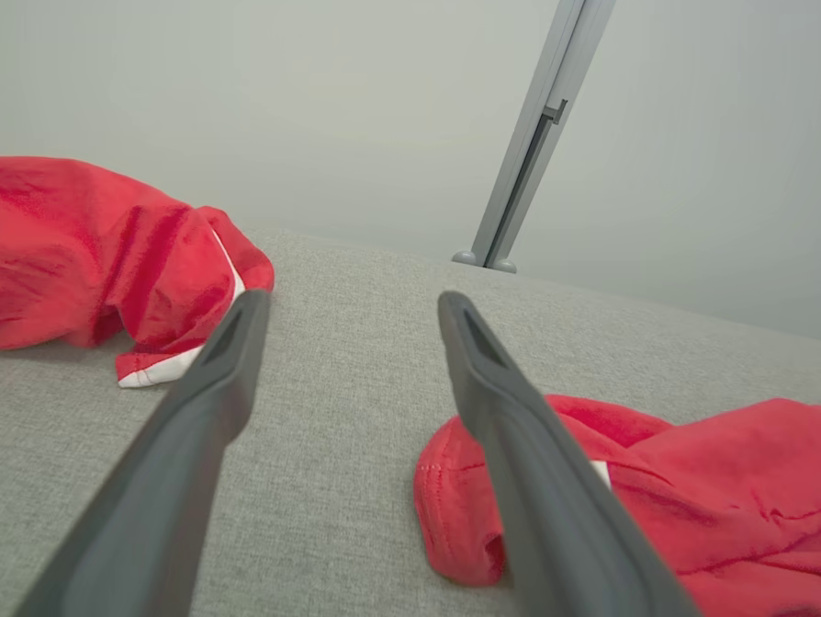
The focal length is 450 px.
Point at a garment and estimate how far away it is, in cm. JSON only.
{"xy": [39, 252], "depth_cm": 22.4}
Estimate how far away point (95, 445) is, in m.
0.209
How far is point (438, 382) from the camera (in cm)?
28.1
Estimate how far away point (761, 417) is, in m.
0.229
